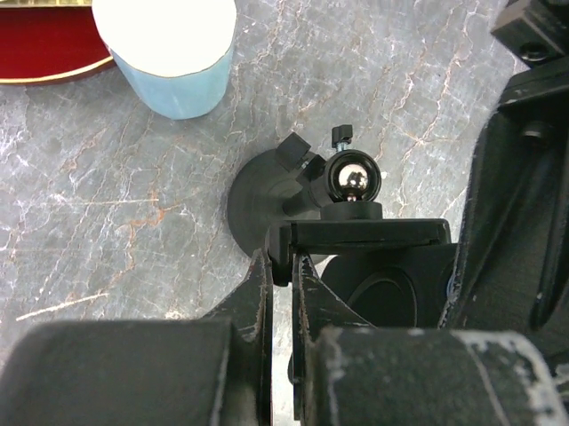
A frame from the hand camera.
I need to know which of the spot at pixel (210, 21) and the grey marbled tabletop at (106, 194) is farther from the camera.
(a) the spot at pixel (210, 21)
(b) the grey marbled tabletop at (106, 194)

(b)

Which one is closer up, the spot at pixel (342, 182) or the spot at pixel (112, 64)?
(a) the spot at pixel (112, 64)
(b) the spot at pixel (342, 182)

(b)

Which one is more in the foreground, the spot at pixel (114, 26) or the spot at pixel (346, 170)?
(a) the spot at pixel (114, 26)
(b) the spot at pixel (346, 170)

(b)

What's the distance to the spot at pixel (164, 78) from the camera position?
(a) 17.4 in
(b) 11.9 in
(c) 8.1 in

(c)

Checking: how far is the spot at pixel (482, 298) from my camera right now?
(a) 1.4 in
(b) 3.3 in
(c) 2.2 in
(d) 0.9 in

(b)

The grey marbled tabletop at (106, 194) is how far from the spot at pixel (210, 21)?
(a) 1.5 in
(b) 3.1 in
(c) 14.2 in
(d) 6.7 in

(d)

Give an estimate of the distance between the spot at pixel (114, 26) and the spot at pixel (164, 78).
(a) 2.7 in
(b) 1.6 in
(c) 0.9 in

(b)

